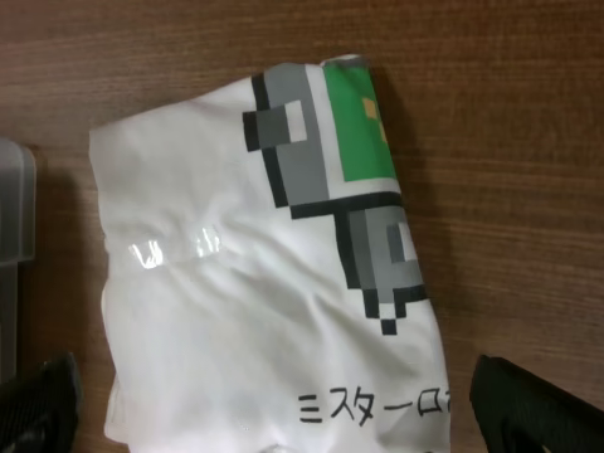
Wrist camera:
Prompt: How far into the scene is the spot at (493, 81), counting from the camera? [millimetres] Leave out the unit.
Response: 183

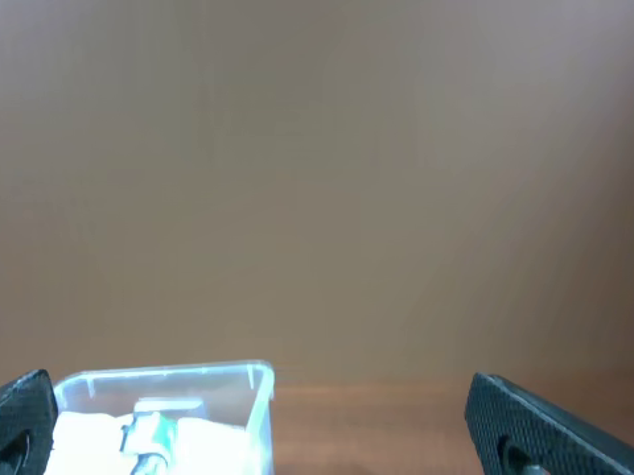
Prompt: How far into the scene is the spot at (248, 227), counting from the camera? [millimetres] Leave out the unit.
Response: 626

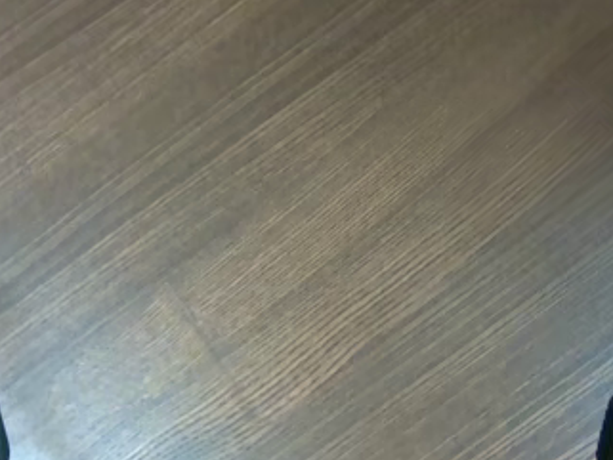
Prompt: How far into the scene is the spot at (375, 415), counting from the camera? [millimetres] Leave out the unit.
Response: 347

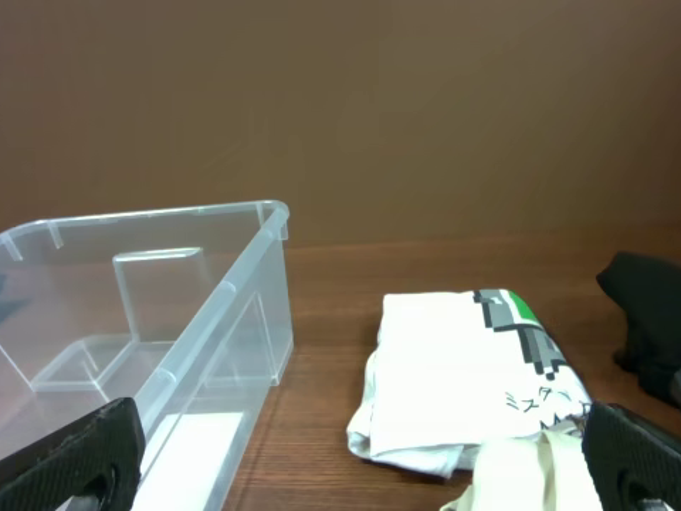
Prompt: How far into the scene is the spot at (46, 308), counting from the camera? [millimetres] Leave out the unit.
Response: 467

